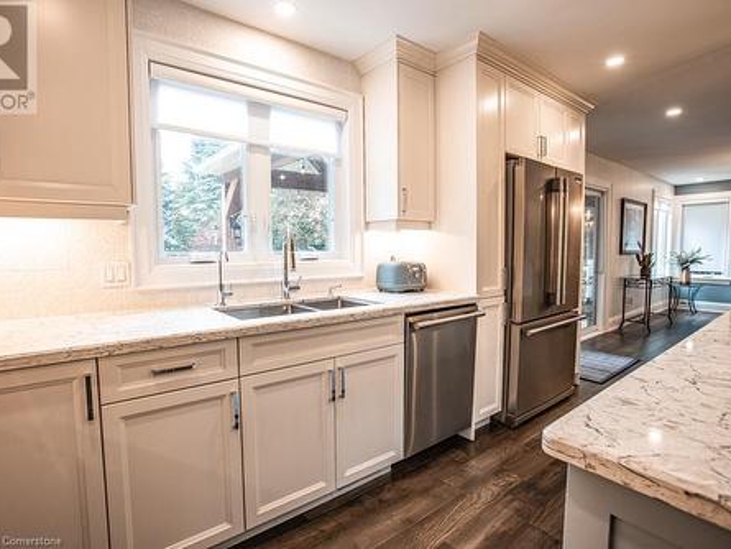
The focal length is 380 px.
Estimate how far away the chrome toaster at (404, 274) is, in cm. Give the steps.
Opposite edges: (375, 276), (427, 276)
Physical size ≈ 33.3 cm
Apparent size = 427 − 375 = 52 px
Depth = focal length × physical size / apparent size = 380 × 33.3 / 52 = 243.3 cm
